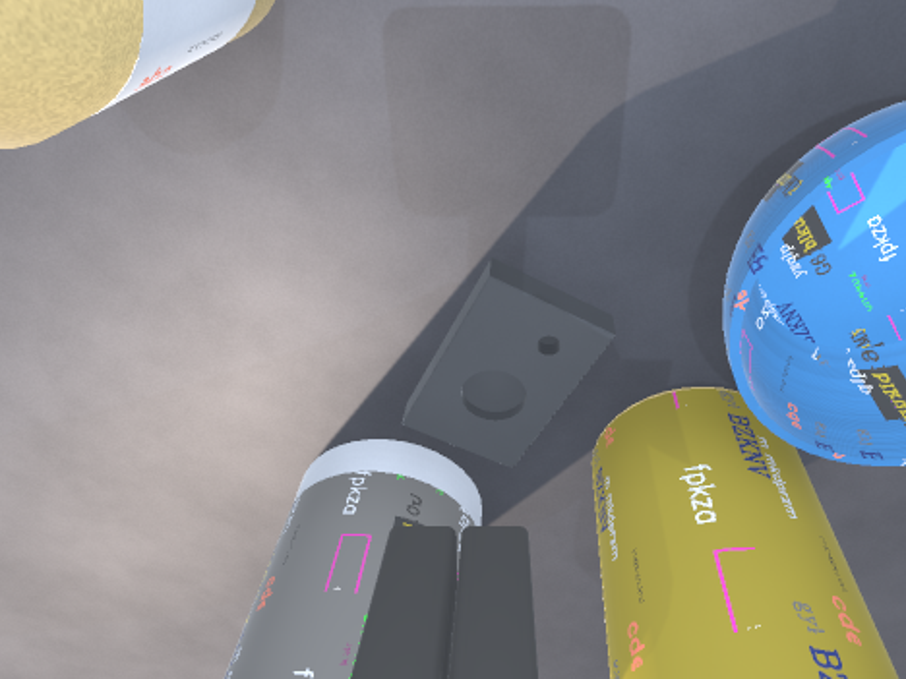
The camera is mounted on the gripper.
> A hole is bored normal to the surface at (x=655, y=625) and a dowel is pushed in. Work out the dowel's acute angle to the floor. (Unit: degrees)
approx. 0 deg
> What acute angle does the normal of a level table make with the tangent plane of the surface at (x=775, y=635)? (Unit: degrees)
approx. 0 deg
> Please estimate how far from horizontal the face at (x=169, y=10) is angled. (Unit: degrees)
approx. 90 deg
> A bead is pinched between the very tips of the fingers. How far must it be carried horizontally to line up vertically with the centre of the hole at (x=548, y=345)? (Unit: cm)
approx. 3 centimetres
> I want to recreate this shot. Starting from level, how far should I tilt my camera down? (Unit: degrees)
approx. 54 deg
